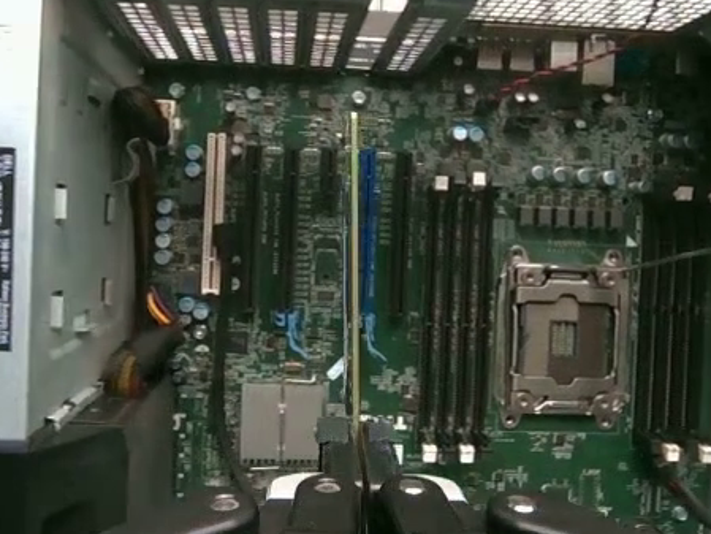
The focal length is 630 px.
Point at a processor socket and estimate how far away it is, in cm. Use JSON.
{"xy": [564, 330], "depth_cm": 35.0}
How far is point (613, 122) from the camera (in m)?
0.354
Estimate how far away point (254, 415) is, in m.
0.335
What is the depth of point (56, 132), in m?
0.216
